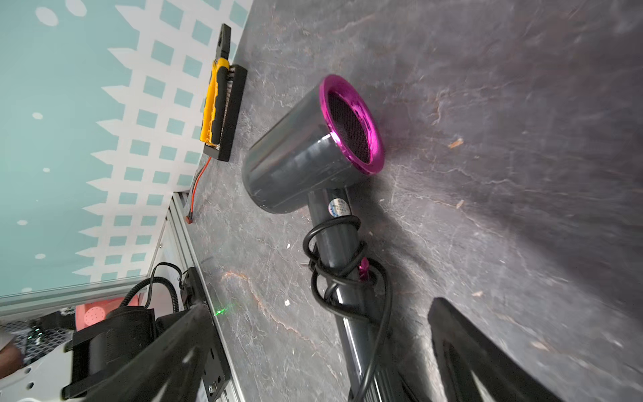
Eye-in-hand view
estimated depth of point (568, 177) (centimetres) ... 12.0
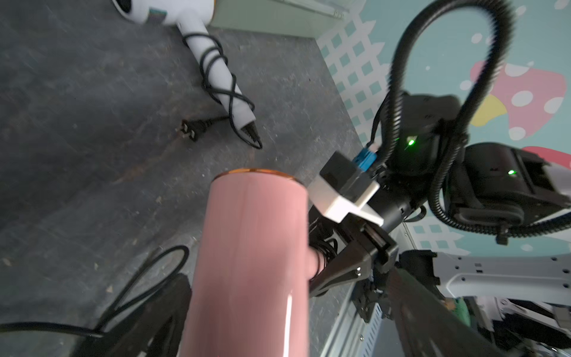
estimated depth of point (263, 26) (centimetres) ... 41.6
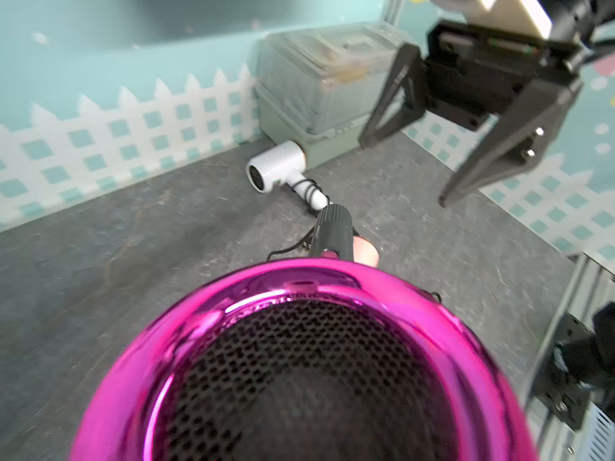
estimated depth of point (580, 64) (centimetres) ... 14.9
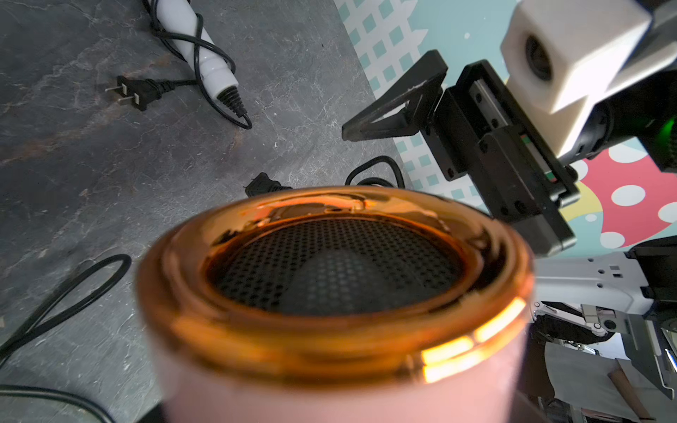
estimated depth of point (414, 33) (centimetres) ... 55.9
